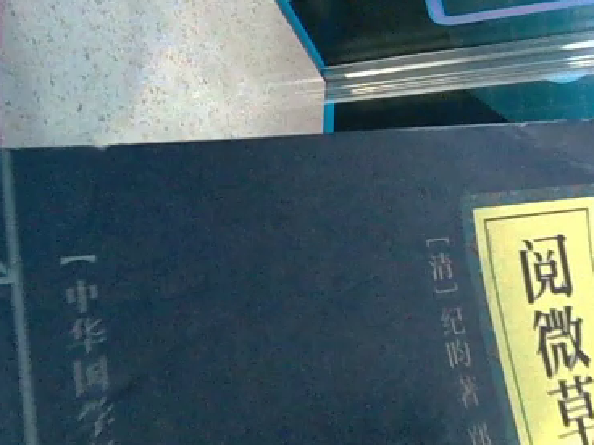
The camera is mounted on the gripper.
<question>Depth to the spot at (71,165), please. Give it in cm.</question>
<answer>around 7.9 centimetres</answer>
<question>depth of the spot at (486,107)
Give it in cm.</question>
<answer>around 79.3 centimetres</answer>
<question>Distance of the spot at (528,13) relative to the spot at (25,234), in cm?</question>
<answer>around 75.1 centimetres</answer>
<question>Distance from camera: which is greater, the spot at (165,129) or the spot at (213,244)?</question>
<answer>the spot at (165,129)</answer>
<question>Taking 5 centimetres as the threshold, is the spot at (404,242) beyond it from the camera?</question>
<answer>yes</answer>
